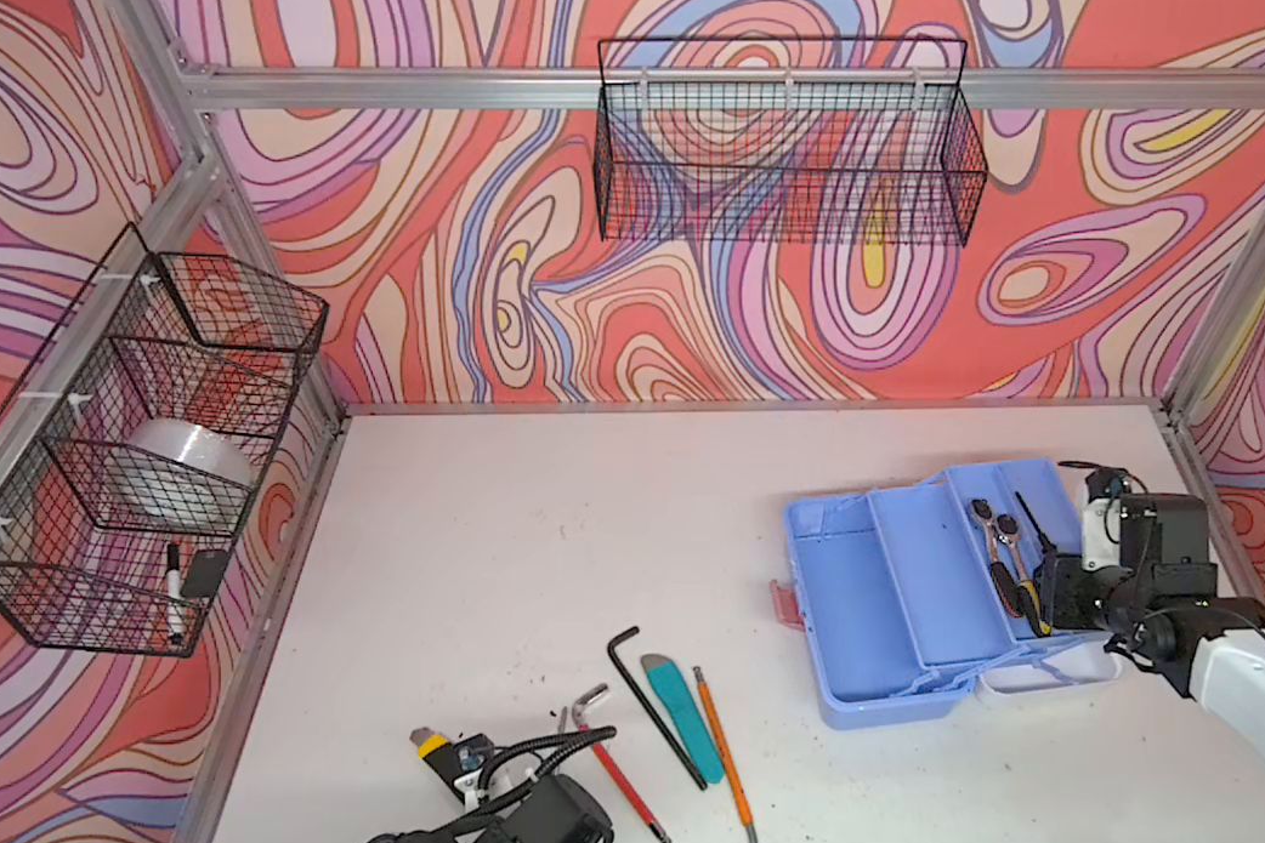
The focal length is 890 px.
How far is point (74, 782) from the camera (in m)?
0.775
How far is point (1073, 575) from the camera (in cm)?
80.7
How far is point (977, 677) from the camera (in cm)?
90.1
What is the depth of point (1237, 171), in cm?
102.5
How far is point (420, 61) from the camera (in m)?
0.916
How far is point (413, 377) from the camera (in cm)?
123.6
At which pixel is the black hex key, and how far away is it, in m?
(613, 654), 0.988 m
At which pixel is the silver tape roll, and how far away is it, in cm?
(188, 439), 75.5 cm
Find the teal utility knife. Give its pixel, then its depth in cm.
(678, 696), 95.5 cm
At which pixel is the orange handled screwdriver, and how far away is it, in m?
(708, 699), 0.952 m
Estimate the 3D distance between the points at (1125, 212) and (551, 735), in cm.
88.9
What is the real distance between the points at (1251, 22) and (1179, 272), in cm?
30.2
